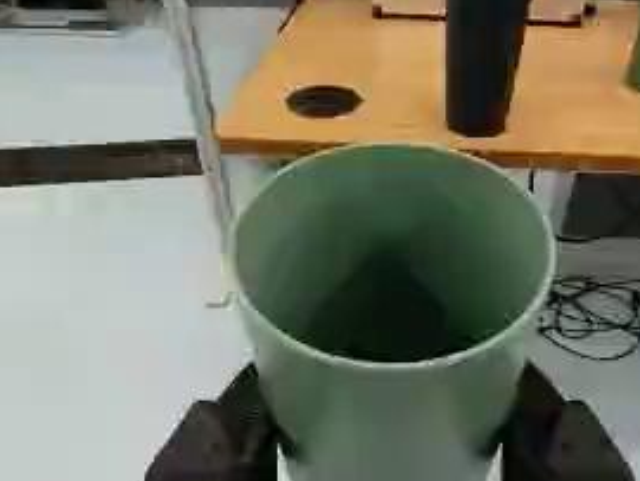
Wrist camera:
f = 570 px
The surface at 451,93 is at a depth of 603 millimeters.
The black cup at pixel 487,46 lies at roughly 550 millimeters from the camera.
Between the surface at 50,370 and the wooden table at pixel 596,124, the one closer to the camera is the wooden table at pixel 596,124.
